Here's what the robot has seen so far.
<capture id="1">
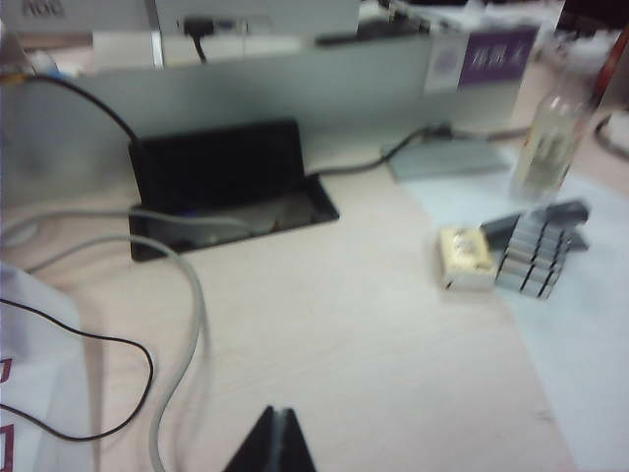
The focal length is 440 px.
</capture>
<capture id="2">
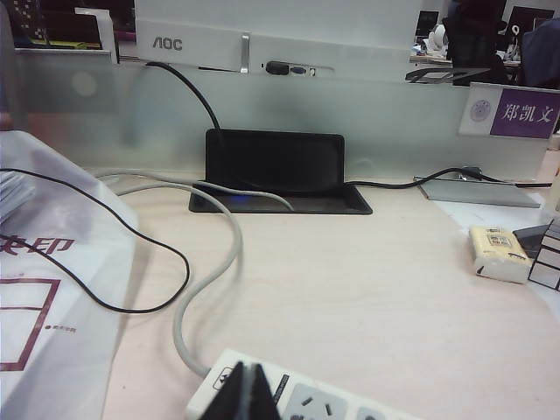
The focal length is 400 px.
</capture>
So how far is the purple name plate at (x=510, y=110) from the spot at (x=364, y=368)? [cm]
~56.8 cm
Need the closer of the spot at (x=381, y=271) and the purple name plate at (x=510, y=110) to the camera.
The spot at (x=381, y=271) is the nearer one.
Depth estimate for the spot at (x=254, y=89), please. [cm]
I'd say 61.9 cm.
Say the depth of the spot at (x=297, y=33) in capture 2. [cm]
Estimated at 73.5 cm.
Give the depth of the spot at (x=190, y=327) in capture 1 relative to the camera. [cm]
45.7 cm or so.
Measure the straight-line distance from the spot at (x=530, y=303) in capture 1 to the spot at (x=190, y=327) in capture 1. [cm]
It's about 36.4 cm.
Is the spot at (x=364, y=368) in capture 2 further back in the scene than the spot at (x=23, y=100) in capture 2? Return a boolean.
False
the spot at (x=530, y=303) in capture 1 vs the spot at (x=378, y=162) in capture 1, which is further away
The spot at (x=378, y=162) in capture 1 is further away.
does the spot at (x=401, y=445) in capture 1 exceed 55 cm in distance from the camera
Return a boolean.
False
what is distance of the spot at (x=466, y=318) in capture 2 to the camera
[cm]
38.1 cm or so.
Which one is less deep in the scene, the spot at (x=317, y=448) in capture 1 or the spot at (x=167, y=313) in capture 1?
The spot at (x=317, y=448) in capture 1 is nearer.
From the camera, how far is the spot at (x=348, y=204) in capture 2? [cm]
About 59.7 cm from the camera.
